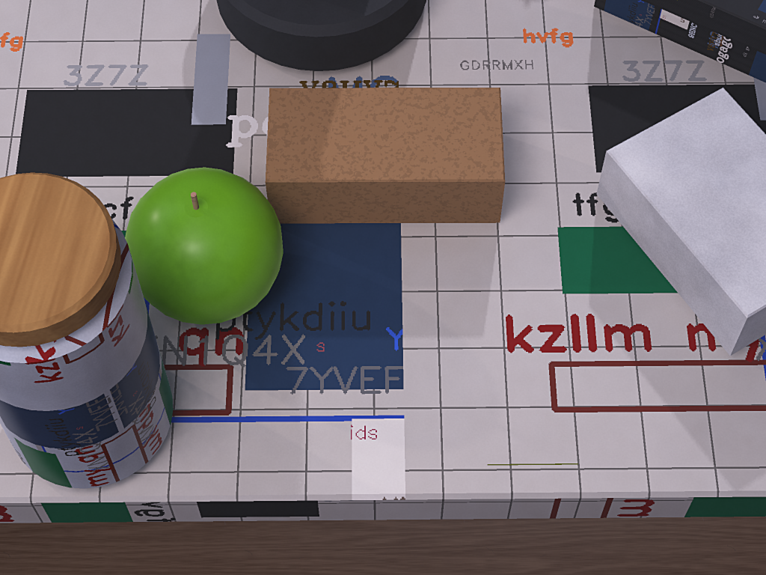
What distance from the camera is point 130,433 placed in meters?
0.608

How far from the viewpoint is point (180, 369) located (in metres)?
0.668

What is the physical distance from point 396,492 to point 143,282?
0.467 ft

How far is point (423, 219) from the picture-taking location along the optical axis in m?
0.702

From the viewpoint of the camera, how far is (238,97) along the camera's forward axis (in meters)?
0.742

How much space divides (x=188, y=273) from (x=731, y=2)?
0.985 ft

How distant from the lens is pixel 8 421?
0.587 m

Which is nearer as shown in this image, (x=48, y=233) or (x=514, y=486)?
(x=48, y=233)

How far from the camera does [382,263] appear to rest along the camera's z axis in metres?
0.695

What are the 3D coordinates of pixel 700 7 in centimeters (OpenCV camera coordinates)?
(15.6, -13.7, 72.7)

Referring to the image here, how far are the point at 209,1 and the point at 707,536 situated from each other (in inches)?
33.27

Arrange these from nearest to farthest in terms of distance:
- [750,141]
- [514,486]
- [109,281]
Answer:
[109,281], [514,486], [750,141]

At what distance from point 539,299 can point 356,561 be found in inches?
30.01

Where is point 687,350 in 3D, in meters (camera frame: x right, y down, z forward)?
(0.138, 0.029, 0.672)

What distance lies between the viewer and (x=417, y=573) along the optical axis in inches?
54.80

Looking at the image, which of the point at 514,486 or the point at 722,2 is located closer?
the point at 514,486

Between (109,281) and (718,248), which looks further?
(718,248)

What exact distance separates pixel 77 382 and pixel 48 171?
0.199 m

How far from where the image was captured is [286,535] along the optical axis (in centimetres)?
141.0

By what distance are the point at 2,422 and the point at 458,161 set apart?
0.765ft

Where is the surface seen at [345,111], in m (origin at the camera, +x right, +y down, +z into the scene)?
(-0.017, -0.082, 0.692)

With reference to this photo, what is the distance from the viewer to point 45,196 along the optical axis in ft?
1.768

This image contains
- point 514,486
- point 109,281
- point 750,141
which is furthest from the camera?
point 750,141
